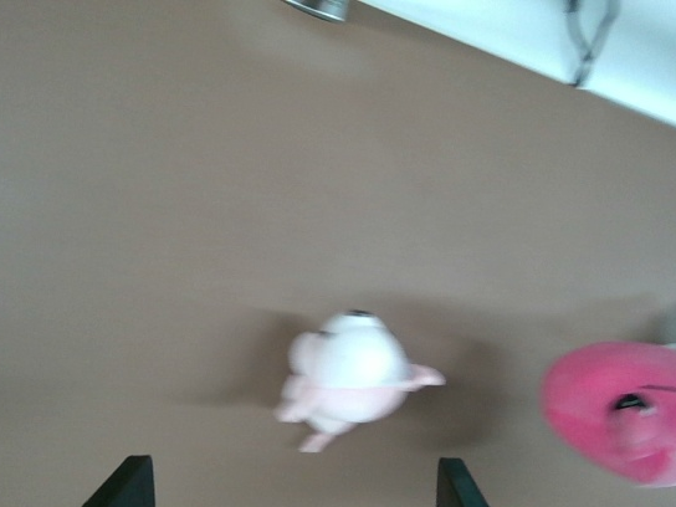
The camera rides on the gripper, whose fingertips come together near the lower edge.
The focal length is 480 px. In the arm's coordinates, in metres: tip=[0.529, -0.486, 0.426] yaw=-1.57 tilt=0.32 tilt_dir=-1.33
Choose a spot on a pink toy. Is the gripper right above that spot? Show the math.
Pink toy: pixel (353, 378)
Where the gripper would land: (207, 353)
Gap right in the image ≈ 0.123 m
Gap up in the image ≈ -0.013 m
Image right, in the arm's axes = (cos(yaw), sin(yaw)) = (cos(-1.57), sin(-1.57)) = (0.001, -1.000)
Image up, in the arm's axes = (-sin(yaw), cos(yaw)) = (1.000, 0.001)
Move = gap right * image right + gap up * image up = 0.123 * (0.001, -1.000) + (-0.013) * (1.000, 0.001) = (-0.013, -0.123) m
New position = tip + move = (0.529, -0.486) + (-0.013, -0.123) = (0.516, -0.609) m
Length of the move = sqrt((-0.013)^2 + (-0.123)^2) = 0.124 m
Lined up (within 0.02 m)? 0.124 >= 0.02, so no
